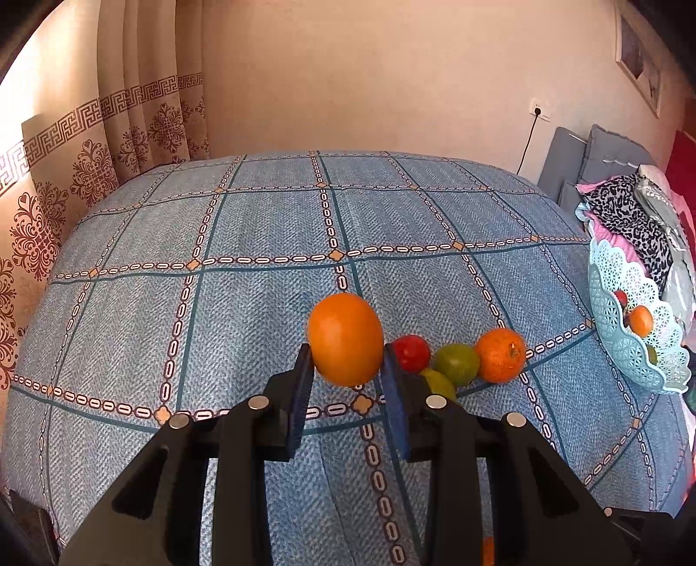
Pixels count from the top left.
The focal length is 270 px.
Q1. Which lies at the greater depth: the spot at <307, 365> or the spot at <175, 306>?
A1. The spot at <175, 306>.

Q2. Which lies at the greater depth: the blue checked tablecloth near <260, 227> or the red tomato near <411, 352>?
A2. The blue checked tablecloth.

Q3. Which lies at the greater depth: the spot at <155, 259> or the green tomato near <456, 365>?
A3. The spot at <155, 259>.

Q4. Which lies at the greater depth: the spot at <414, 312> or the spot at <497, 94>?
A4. The spot at <497, 94>.

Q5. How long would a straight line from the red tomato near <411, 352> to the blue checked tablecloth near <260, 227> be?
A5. 18.4 centimeters.

